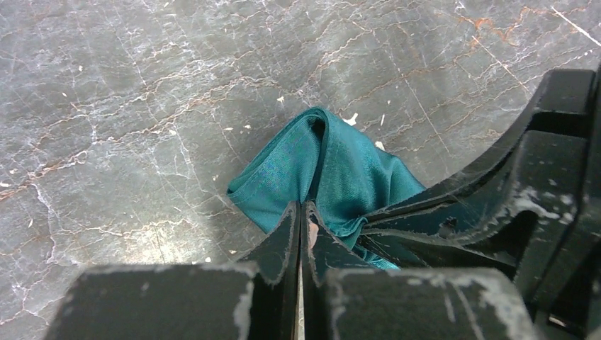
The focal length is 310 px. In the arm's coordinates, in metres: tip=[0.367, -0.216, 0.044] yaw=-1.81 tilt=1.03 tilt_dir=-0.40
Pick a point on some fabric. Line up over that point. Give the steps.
Fabric: pixel (319, 163)
Where the gripper would land: (288, 209)
Gap right in the picture ≈ 0.013 m
Gap up in the picture ≈ 0.025 m
Picture right, in the arm's axes = (cos(yaw), sin(yaw)) = (cos(-1.81), sin(-1.81)) = (-0.237, -0.972)
Picture up, in the arm's axes = (-sin(yaw), cos(yaw)) = (0.972, -0.237)
Move = gap right × picture right + gap up × picture up = 0.013 × (-0.237, -0.972) + 0.025 × (0.972, -0.237) = (0.021, -0.019) m
Goal = tip + move = (0.367, -0.216) + (0.021, -0.019) = (0.388, -0.235) m
Distance to move = √(0.021² + (-0.019)²) = 0.028 m
Lined up to begin with (within 0.02 m)? 0.028 ≥ 0.02, so no
